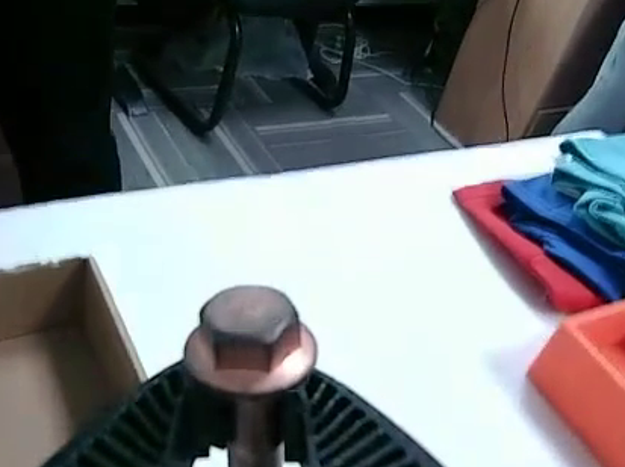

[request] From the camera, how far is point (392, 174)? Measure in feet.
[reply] 2.0 ft
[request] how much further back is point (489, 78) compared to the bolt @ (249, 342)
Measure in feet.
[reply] 6.4 ft
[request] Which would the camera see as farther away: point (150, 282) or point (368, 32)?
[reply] point (368, 32)
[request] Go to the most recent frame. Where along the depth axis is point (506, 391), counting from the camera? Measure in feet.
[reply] 1.4 ft
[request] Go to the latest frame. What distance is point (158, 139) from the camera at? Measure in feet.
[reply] 6.2 ft
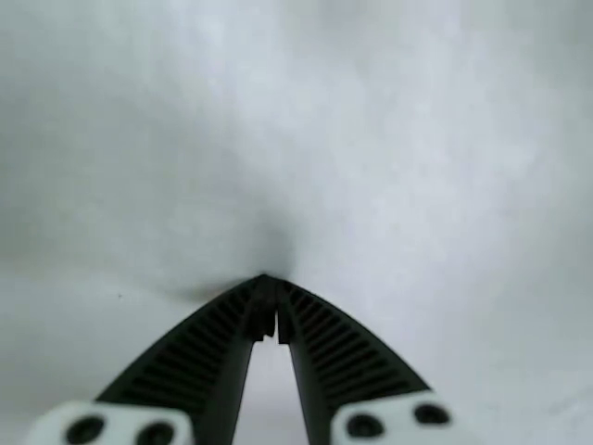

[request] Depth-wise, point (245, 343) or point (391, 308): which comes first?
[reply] point (245, 343)
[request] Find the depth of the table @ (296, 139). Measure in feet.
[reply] 0.4 ft
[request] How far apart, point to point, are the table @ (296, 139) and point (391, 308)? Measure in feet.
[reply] 0.3 ft
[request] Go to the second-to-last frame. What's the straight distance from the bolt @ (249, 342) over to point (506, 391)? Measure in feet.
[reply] 1.1 ft
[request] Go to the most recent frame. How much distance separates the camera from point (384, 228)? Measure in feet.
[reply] 0.5 ft
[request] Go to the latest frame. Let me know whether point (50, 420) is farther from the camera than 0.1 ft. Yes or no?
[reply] yes
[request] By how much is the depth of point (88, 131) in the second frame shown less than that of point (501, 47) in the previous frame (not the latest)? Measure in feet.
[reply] 6.2 ft
